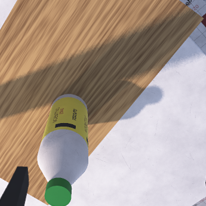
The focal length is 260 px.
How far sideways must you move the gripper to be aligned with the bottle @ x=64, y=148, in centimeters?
left by 3.0
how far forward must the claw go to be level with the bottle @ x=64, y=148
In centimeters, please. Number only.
19.1
